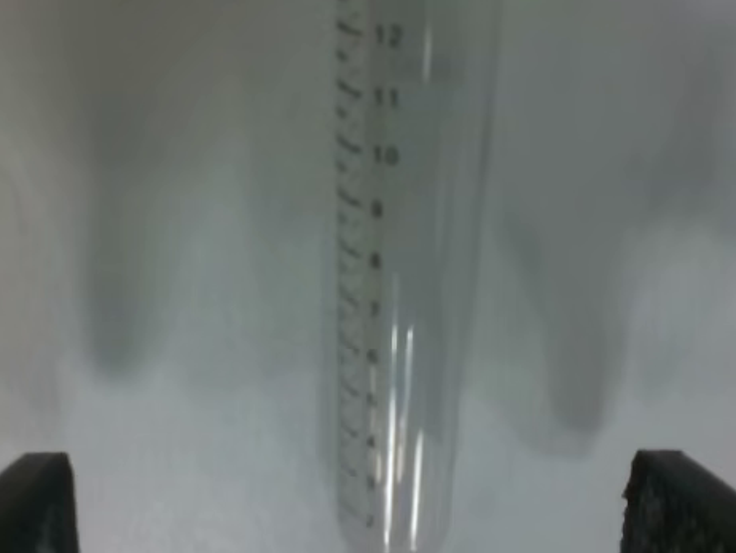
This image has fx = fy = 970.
> how far away is the surface at (97, 164) from the camera in this shot
[millimeters] Answer in JSON.
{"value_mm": 124}
> Camera distance of the test tube at (419, 241)? [millimeters] Answer in JSON.
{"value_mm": 131}
> Has the surface at (376, 88) got more than 50 millimetres of space between it and the camera? Answer in JSON.
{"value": true}
> Can you tell how far the surface at (596, 458) is from the camera? [millimeters] Answer in JSON.
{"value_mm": 148}
> Range to the surface at (609, 161)? [millimeters] Answer in JSON.
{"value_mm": 128}
> Tell me the distance between the camera and the surface at (693, 397). [millimeters] Answer in JSON.
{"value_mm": 144}
> The surface at (298, 322): more than 300 millimetres from the lens or not? Answer in JSON.
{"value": false}
> Can you tell how far the surface at (238, 85) is from the camera? [millimeters] Answer in JSON.
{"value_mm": 121}
